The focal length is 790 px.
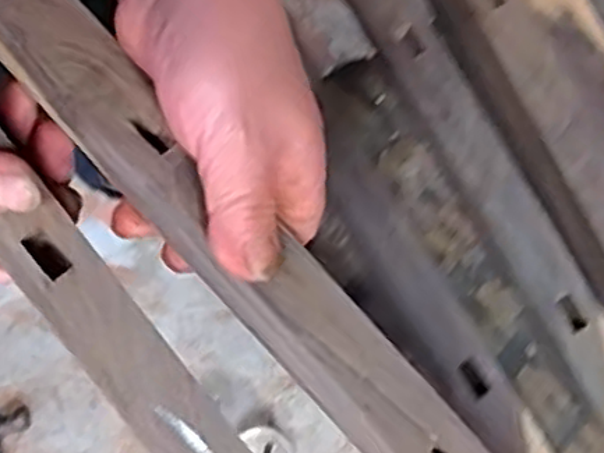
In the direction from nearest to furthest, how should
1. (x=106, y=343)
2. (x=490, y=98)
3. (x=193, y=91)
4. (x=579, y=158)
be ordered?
(x=193, y=91) → (x=106, y=343) → (x=579, y=158) → (x=490, y=98)

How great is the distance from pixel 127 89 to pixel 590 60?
0.833 ft

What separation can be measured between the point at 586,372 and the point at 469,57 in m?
0.189

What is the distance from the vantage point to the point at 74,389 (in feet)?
3.825

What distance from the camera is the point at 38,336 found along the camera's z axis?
1178mm

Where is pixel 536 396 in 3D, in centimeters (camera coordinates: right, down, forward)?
(13.4, 9.7, 44.8)

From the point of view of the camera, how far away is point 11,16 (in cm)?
30.4

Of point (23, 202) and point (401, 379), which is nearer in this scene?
point (23, 202)

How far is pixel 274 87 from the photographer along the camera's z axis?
285 mm

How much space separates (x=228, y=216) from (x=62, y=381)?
37.46 inches

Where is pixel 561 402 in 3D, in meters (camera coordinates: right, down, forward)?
(0.148, 0.100, 0.447)

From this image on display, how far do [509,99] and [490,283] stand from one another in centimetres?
10.8

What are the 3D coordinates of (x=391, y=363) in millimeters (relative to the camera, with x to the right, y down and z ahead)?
(36, 55, 323)

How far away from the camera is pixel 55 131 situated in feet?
1.116

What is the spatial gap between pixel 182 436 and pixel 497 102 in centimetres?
25.6

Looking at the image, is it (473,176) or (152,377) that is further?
(473,176)

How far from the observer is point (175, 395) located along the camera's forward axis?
315mm

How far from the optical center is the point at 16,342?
1.178 m

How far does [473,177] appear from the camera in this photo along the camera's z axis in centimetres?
43.6

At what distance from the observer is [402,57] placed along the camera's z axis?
0.459 metres

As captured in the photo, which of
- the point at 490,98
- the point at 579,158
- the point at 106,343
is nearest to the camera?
the point at 106,343

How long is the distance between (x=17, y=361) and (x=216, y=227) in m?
0.973

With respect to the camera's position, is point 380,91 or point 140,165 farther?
point 380,91
